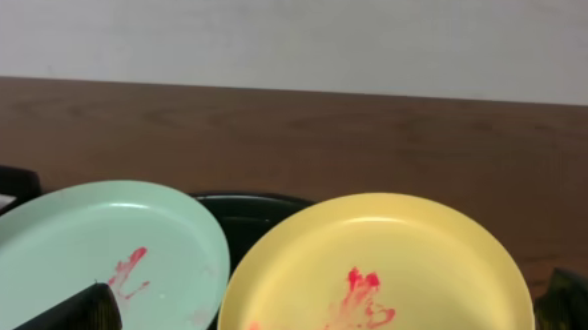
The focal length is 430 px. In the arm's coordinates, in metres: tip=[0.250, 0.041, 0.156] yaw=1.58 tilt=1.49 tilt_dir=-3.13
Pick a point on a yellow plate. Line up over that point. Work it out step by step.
Yellow plate: pixel (377, 306)
Where the gripper would land: below the picture
Offset right in the picture: about 0.036 m
Offset up in the picture: about 0.131 m
Picture right, in the arm's axes = (cos(yaw), sin(yaw)) = (cos(1.58), sin(1.58)) = (-0.009, 1.000)
Picture up, in the arm's axes = (-sin(yaw), cos(yaw)) = (-1.000, -0.009)
Move = offset right * picture right + offset up * picture up = 0.036 * (-0.009, 1.000) + 0.131 * (-1.000, -0.009) = (-0.131, 0.035) m
Goal = tip + move = (0.250, 0.041) + (-0.131, 0.035) = (0.119, 0.076) m
Length of the move = sqrt((-0.131)^2 + 0.035^2) = 0.136 m
Lined up before moving (within 0.02 m)? 0.136 >= 0.02, so no
